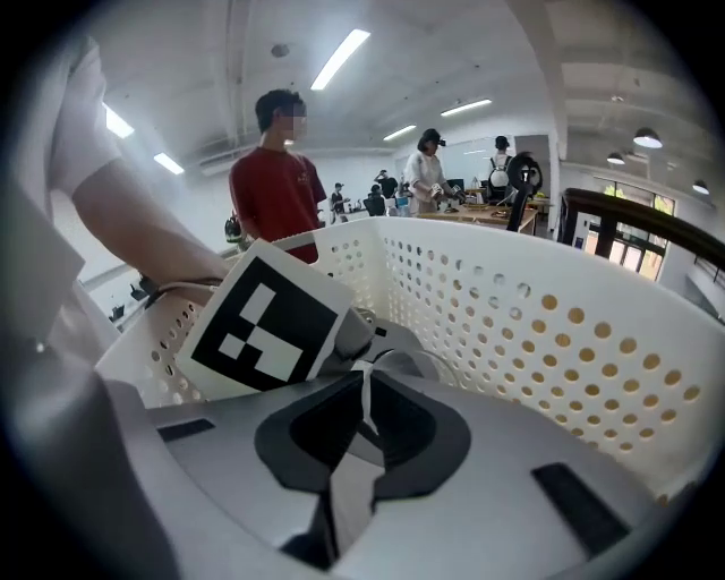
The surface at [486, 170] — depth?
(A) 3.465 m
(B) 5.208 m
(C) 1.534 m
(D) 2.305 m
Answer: (A)
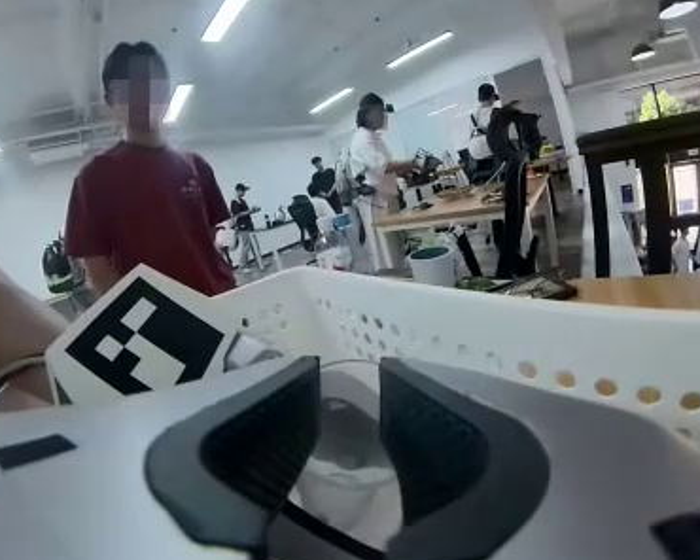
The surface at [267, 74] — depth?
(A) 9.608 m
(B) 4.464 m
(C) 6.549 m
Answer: (B)
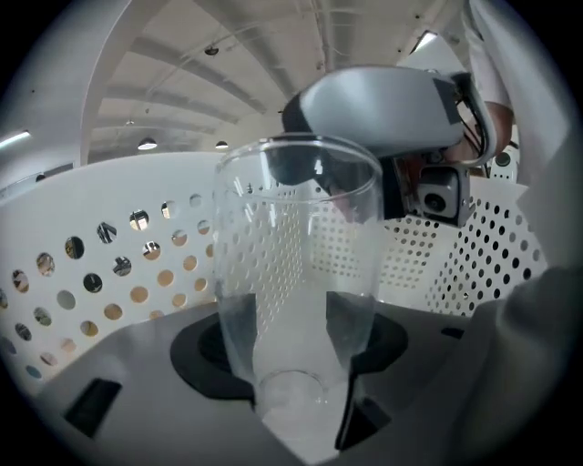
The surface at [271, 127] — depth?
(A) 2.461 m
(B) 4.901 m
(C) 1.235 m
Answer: (B)
